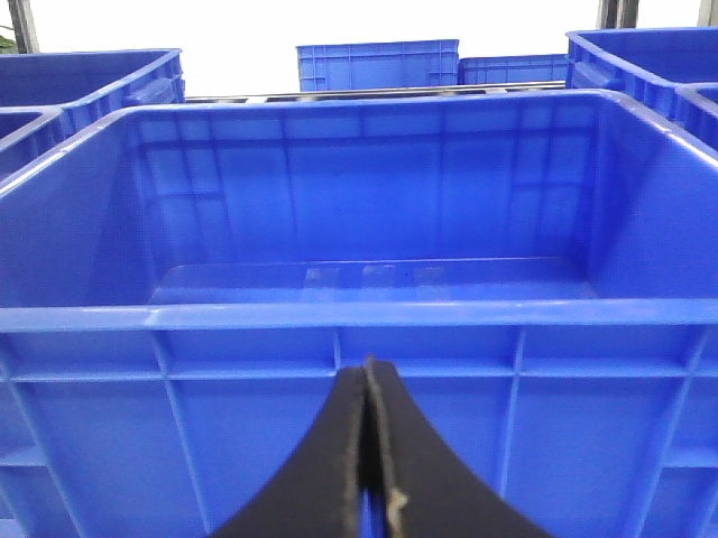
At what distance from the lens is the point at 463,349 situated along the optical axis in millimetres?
212

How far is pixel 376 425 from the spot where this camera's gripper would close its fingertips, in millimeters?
28

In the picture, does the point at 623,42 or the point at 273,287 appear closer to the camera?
the point at 273,287

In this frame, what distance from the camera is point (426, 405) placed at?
22.5 cm

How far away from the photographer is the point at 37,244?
35.4 centimetres

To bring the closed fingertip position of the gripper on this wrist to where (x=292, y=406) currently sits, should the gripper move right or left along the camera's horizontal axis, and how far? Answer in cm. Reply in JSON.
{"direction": "left", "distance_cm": 2.9}

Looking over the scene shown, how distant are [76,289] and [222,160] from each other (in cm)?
17.3

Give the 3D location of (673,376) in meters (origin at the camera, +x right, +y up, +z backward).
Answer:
(0.120, -0.045, -0.211)

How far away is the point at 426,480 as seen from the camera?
7.3cm

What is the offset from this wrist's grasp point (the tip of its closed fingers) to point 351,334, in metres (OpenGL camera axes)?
(-0.004, 0.002, -0.091)

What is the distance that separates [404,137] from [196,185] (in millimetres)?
197

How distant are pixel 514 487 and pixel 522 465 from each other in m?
0.01

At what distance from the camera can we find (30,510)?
0.869 ft

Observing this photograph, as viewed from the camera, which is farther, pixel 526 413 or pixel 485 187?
pixel 485 187

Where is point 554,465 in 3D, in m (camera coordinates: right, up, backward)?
(0.086, -0.091, -0.241)

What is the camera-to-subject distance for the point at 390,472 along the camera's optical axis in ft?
0.25

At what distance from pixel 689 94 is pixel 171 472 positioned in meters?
0.46

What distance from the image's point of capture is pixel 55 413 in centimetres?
23.3

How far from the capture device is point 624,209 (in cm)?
42.7

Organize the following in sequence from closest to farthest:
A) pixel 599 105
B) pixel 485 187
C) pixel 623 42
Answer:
pixel 599 105, pixel 485 187, pixel 623 42

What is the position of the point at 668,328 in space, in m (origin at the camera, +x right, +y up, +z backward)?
(0.114, -0.027, -0.203)

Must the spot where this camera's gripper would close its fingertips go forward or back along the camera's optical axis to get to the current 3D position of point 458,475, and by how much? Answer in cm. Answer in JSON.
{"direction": "back", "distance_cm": 4.3}

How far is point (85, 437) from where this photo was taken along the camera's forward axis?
240 mm

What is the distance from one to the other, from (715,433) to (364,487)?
0.670 ft

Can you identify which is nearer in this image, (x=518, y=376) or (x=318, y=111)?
(x=518, y=376)

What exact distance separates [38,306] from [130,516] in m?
0.16

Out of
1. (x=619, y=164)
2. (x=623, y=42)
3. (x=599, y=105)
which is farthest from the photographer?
(x=623, y=42)
